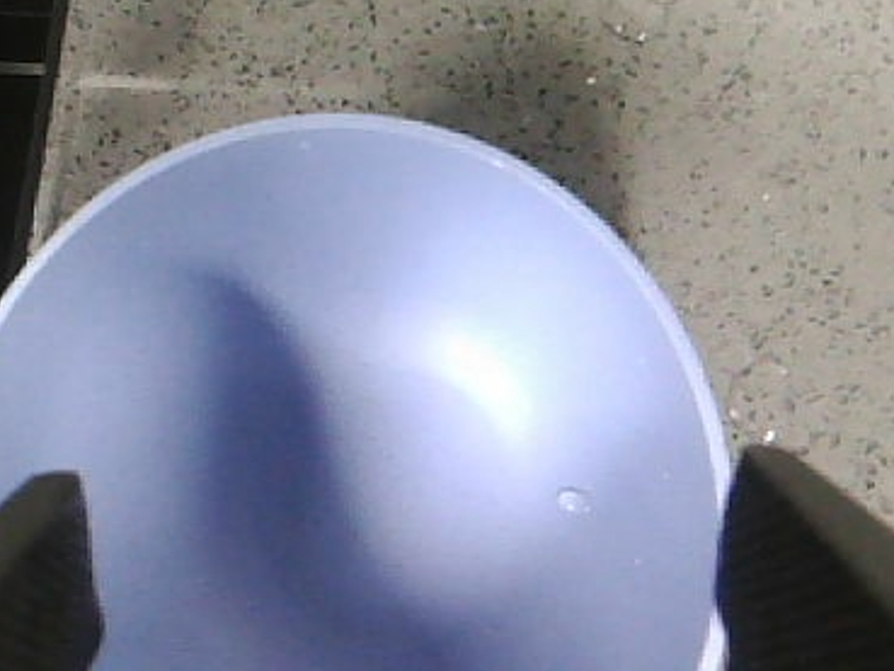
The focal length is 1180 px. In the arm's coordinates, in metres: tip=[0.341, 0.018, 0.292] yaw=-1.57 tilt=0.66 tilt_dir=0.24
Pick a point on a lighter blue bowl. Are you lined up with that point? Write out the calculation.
Lighter blue bowl: pixel (379, 405)
Where the gripper would land if it went straight down: (546, 554)
Offset right in the image: about -0.038 m
Offset up in the image: about 0.035 m
Image right, in the arm's axes = (cos(yaw), sin(yaw)) = (cos(-1.57), sin(-1.57)) = (0.001, -1.000)
Image up, in the arm's axes = (-sin(yaw), cos(yaw)) = (1.000, 0.001)
Move = offset right * image right + offset up * image up = -0.038 * (0.001, -1.000) + 0.035 * (1.000, 0.001) = (0.035, 0.038) m
Target = tip + move = (0.341, 0.018) + (0.035, 0.038) = (0.376, 0.056) m
Distance to move = sqrt(0.035^2 + 0.038^2) = 0.052 m
Lined up (within 0.02 m)? 0.052 >= 0.02, so no
